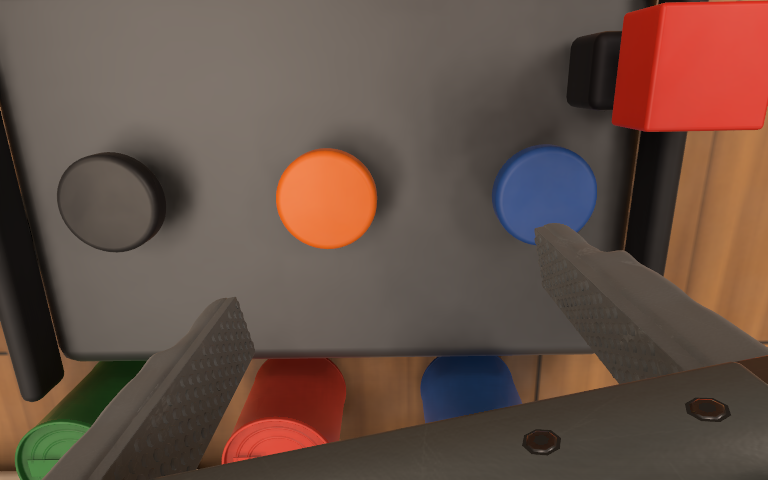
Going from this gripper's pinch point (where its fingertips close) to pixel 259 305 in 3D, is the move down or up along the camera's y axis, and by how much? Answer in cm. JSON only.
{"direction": "down", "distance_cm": 2.7}

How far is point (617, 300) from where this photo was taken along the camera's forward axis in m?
0.115

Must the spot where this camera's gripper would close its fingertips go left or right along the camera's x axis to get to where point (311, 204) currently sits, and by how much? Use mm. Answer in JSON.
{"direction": "left", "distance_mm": 45}

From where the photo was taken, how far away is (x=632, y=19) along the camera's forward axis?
0.720 feet

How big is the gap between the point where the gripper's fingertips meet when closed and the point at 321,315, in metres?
0.178

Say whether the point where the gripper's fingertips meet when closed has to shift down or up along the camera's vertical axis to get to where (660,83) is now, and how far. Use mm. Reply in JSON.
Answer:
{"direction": "up", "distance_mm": 83}

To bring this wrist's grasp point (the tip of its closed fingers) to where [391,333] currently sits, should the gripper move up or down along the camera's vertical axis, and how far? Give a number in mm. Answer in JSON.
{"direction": "down", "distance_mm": 47}

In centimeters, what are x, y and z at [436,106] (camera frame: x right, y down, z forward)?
(3.2, -8.2, 30.9)

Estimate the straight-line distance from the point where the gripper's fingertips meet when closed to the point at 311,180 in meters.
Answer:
0.126

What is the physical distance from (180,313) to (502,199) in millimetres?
233

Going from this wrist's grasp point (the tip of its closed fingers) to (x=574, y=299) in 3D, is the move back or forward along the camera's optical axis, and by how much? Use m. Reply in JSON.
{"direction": "back", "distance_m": 0.040}

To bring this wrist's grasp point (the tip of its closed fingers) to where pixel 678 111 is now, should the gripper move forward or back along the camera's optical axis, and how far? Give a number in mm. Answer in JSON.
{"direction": "forward", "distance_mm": 23}

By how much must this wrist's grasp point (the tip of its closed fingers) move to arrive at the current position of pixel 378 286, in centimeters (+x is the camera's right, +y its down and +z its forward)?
(-0.6, 1.3, 16.1)

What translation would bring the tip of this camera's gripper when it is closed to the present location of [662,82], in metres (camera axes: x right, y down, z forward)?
(0.112, -0.083, 0.020)

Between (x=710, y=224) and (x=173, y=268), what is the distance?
15.48 inches

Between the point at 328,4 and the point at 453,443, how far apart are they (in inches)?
11.07

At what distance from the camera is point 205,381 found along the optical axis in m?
0.148

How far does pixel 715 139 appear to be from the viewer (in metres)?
0.359

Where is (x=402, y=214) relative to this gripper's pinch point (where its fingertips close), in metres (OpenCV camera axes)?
(0.010, -0.036, 0.146)

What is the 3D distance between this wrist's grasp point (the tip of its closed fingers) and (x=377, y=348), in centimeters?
18.6
